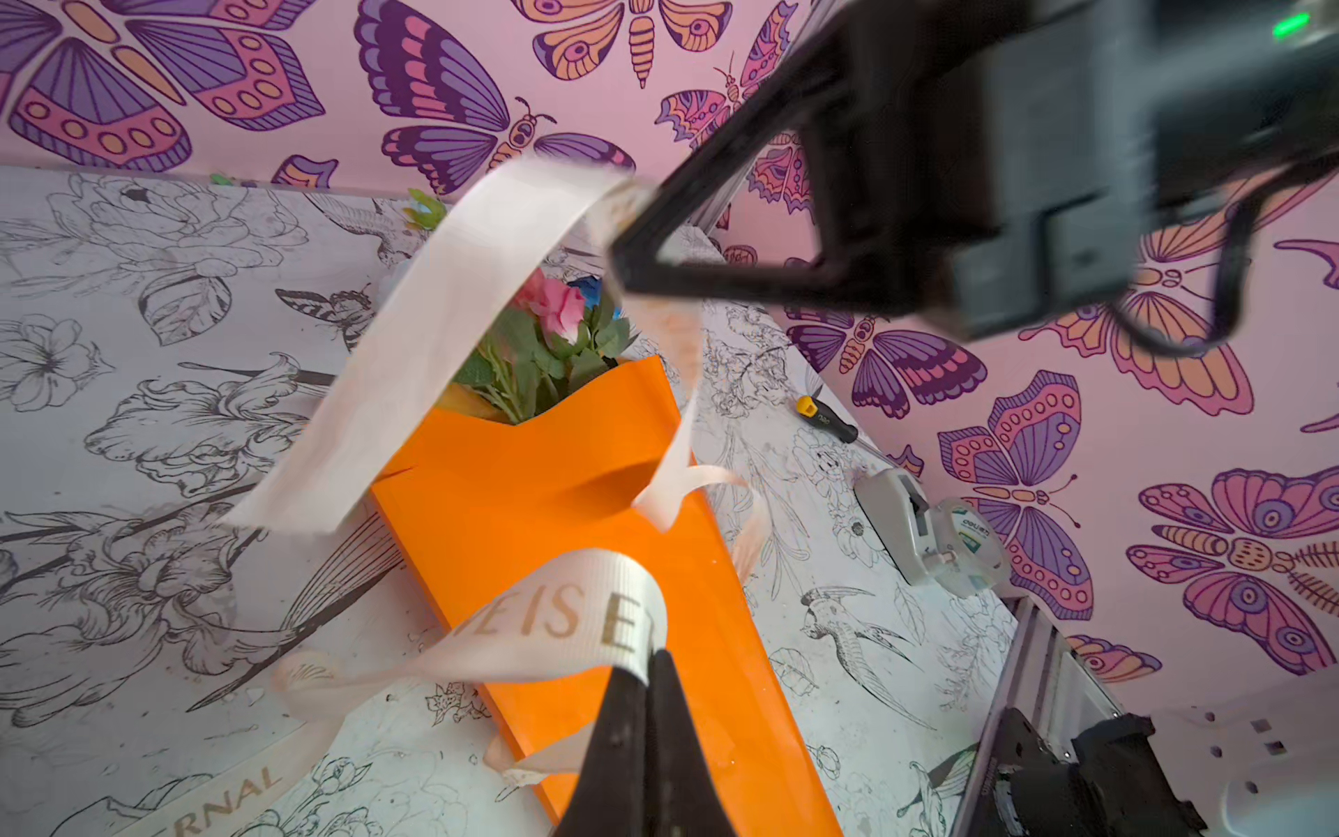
[request] Looking at a transparency of this image from its reverse side, is the tape dispenser to the right or left?
[reply] Left
[request] Which half of the photo would a careless crop have to discard to lose the tape dispenser, left or right?
[reply] Right
